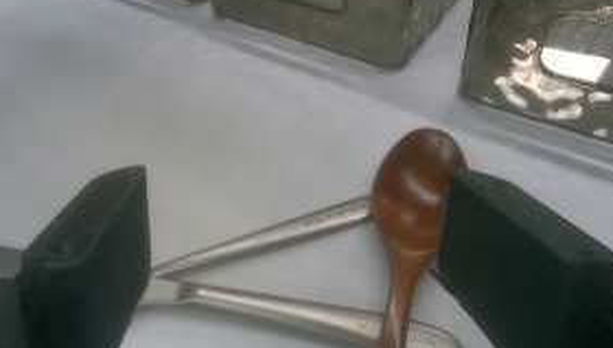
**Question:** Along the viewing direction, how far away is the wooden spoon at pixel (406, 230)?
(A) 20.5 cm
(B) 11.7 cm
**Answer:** A

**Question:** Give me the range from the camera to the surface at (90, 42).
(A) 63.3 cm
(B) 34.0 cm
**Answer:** B

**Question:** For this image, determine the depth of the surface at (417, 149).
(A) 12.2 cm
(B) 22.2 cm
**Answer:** B

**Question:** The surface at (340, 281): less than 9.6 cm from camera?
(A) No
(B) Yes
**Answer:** A

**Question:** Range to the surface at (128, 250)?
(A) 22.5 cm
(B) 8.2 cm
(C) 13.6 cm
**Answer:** B

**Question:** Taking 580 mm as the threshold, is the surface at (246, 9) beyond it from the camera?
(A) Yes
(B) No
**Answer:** B

